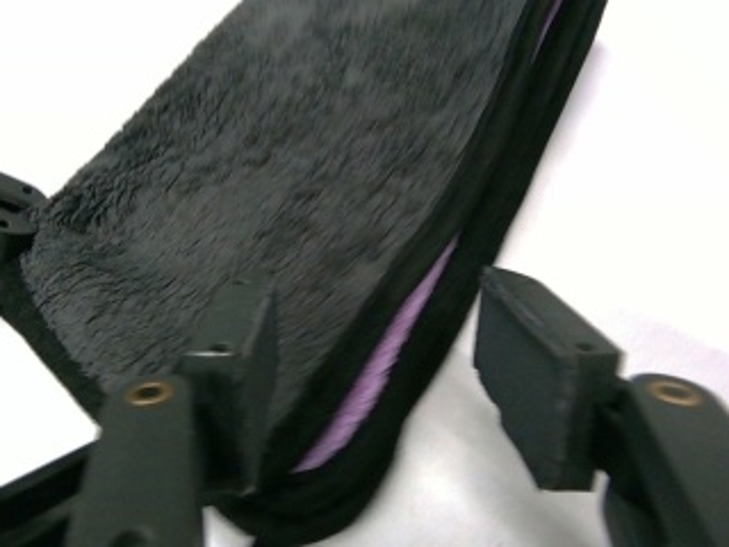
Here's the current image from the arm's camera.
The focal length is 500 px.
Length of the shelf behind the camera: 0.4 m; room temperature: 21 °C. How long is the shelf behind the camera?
The shelf behind the camera is 0.4 m long.

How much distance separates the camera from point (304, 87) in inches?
7.8 in

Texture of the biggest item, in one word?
Fuzzy

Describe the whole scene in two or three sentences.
A folded dark grey cloth with black edging lies on a white surface, with a strip of purple showing between its layers. Two black gripper jaws with brass-coloured fittings reach in from the bottom, on either side of the cloth's edge. Part of another black device is visible at the left, touching a corner of the cloth.

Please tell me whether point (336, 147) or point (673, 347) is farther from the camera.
point (336, 147)

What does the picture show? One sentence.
A robot gripper's open jaws are positioned around the black edge of a folded, fuzzy dark grey cloth.

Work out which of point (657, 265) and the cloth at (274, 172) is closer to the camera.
point (657, 265)

